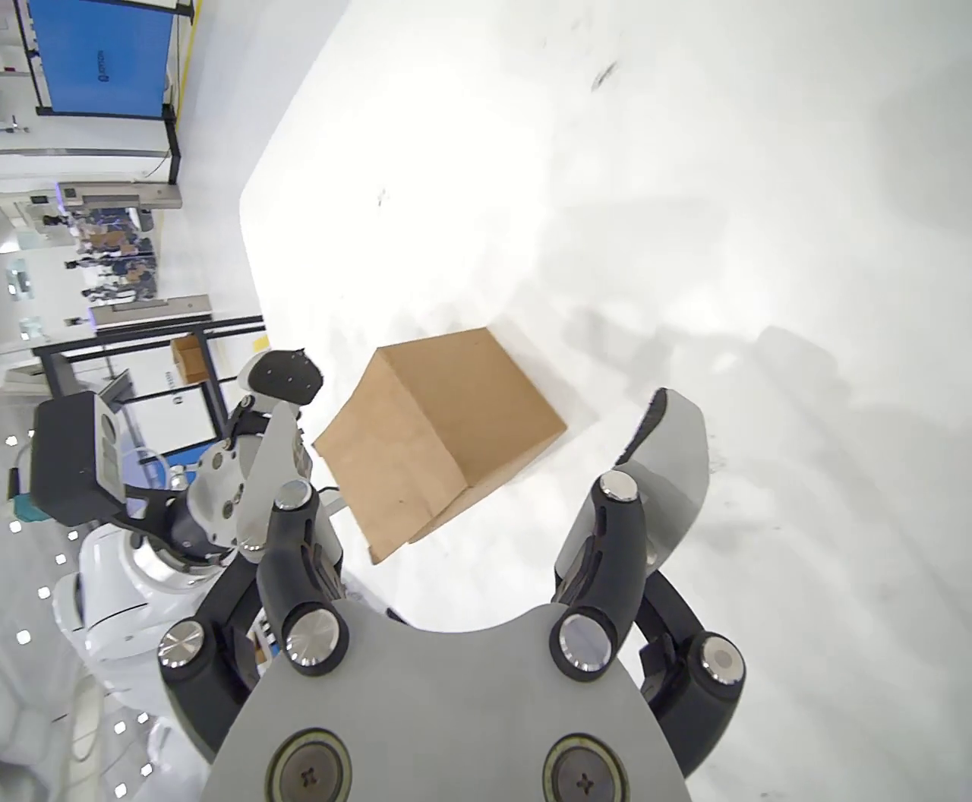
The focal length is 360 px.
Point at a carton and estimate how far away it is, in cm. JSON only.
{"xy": [439, 434], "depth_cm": 15.9}
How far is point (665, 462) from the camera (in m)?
0.08
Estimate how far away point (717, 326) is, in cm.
13.8
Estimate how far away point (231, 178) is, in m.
2.44
